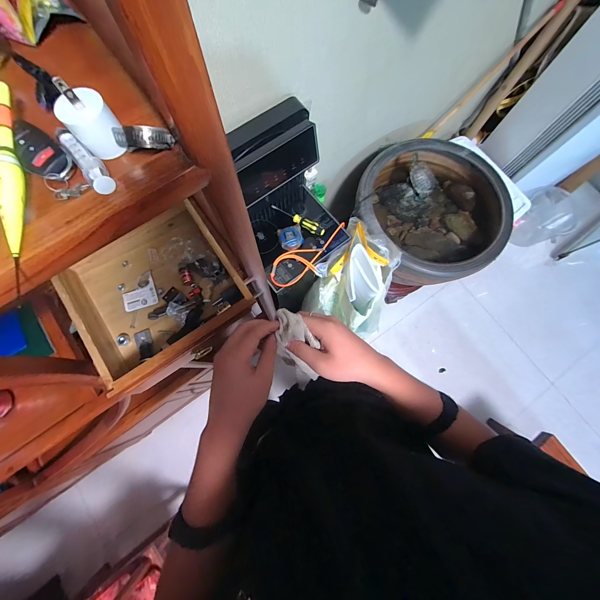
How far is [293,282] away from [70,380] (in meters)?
0.596

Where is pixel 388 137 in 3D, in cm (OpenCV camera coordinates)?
(40.2, -73.5, 117.5)

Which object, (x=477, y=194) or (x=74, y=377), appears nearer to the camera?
(x=74, y=377)

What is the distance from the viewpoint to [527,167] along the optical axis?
4.507 feet

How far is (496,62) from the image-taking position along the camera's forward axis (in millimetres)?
1126

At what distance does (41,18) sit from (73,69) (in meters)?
0.037

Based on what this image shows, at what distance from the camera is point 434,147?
3.636 ft

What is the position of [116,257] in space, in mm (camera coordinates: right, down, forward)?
(-321, -73, 453)

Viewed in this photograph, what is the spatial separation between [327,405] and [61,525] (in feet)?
5.639

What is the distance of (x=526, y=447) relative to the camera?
319mm

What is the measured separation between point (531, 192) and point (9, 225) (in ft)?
7.469

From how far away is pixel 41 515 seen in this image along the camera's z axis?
4.033 ft

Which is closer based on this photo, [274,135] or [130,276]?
[130,276]

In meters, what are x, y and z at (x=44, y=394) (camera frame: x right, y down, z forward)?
(-0.572, 0.213, 0.581)

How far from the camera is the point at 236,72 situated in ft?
1.829

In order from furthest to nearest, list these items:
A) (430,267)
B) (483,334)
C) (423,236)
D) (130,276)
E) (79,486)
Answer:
1. (483,334)
2. (79,486)
3. (423,236)
4. (430,267)
5. (130,276)

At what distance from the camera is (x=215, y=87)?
0.540 metres

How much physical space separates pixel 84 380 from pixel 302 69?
806mm

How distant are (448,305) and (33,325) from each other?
1.810m

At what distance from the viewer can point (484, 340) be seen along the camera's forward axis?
1.600 meters

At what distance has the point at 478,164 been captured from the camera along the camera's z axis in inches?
41.66

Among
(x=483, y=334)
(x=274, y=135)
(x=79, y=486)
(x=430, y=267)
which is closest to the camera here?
(x=274, y=135)

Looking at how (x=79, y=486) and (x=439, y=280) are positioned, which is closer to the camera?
(x=439, y=280)
